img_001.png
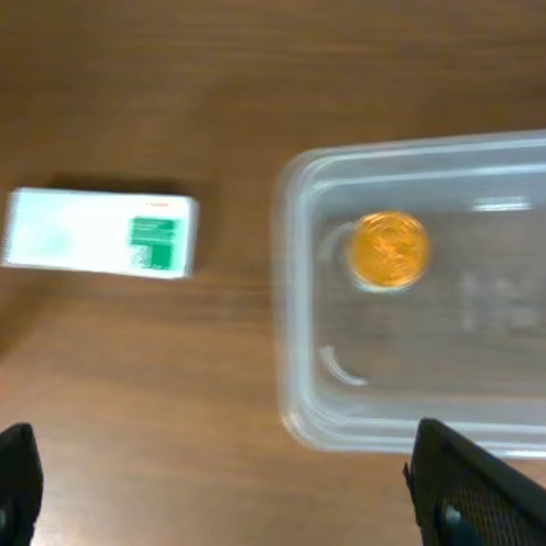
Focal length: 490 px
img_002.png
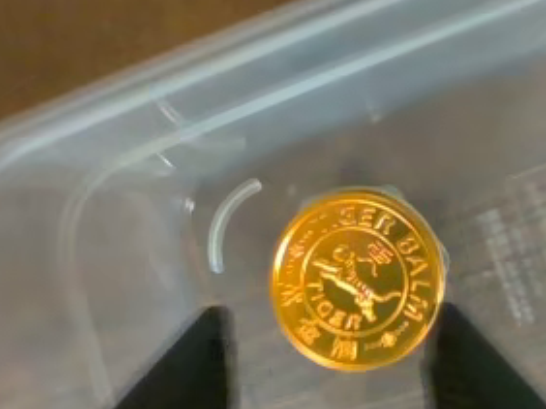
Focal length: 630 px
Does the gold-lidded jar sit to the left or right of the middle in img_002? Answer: Right.
